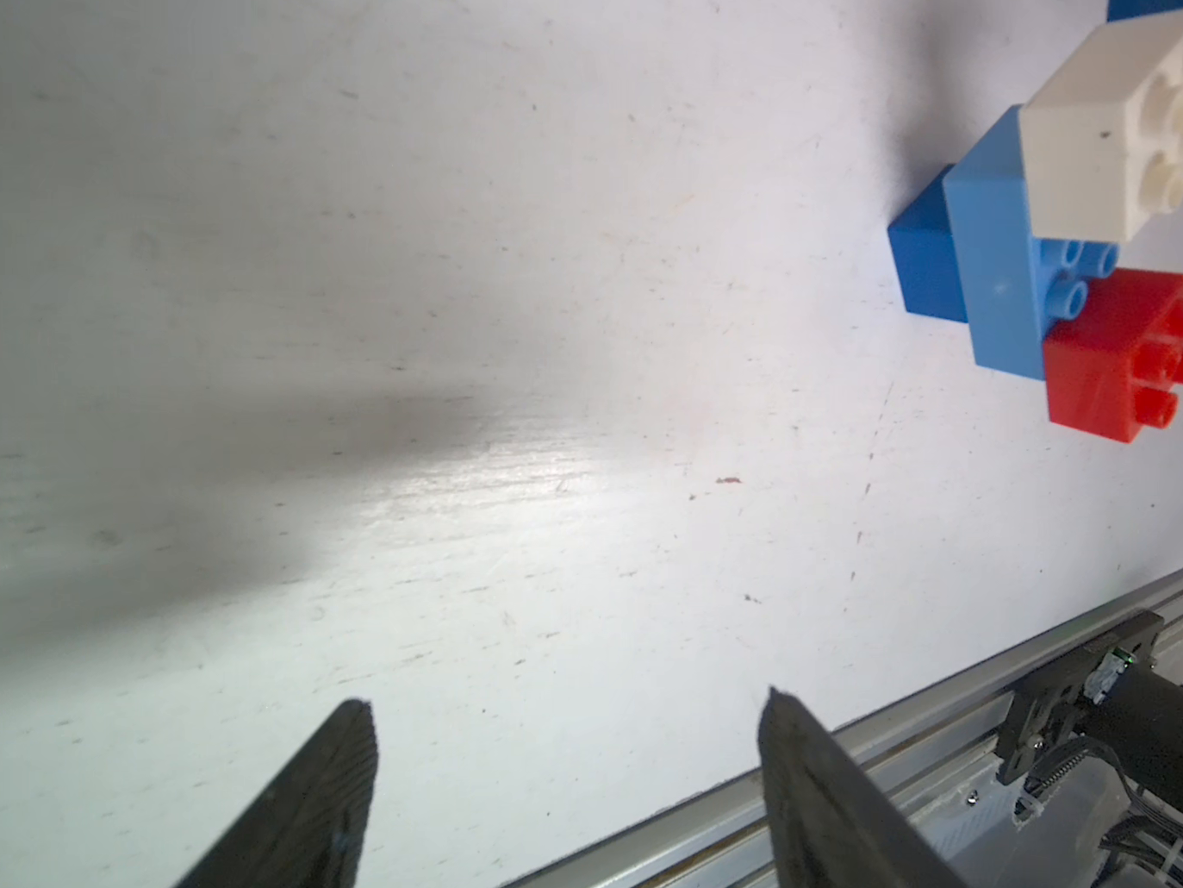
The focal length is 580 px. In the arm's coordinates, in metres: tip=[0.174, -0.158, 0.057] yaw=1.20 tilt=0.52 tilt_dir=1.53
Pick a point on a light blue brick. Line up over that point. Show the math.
Light blue brick: pixel (1026, 278)
Spot straight below the gripper: (475, 571)
Offset right in the picture ≈ 0.136 m
Offset up in the picture ≈ 0.058 m
Picture right, in the arm's axes = (cos(yaw), sin(yaw)) = (cos(1.20), sin(1.20)) = (0.362, 0.932)
Picture up, in the arm's axes = (-sin(yaw), cos(yaw)) = (-0.932, 0.362)
Move = offset right × picture right + offset up × picture up = 0.136 × (0.362, 0.932) + 0.058 × (-0.932, 0.362) = (-0.005, 0.148) m
Target = tip + move = (0.174, -0.158) + (-0.005, 0.148) = (0.169, -0.010) m
Length of the move = √((-0.005)² + 0.148²) = 0.148 m
Already lined up (within 0.02 m)? 0.148 ≥ 0.02, so no
